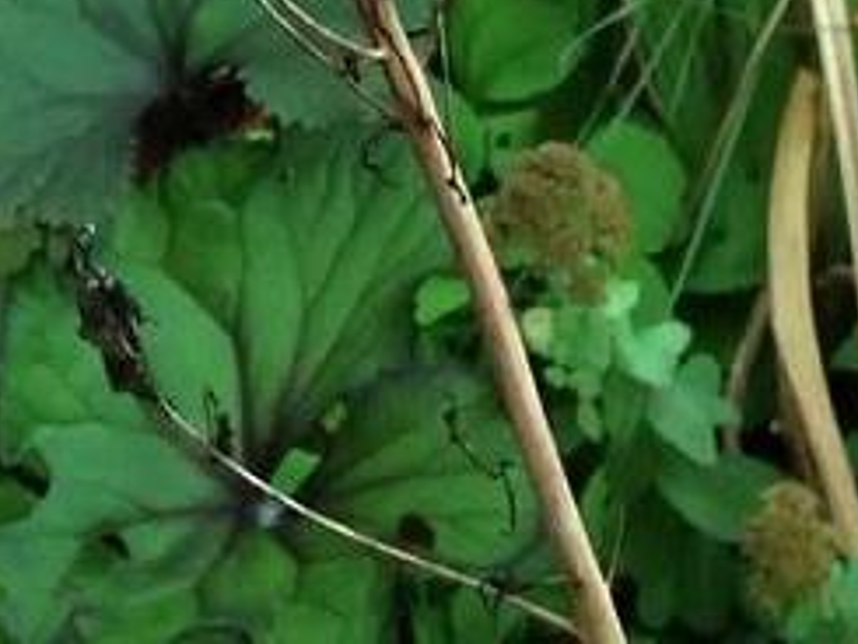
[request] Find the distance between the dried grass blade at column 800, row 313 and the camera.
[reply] Its depth is about 1.66 meters.
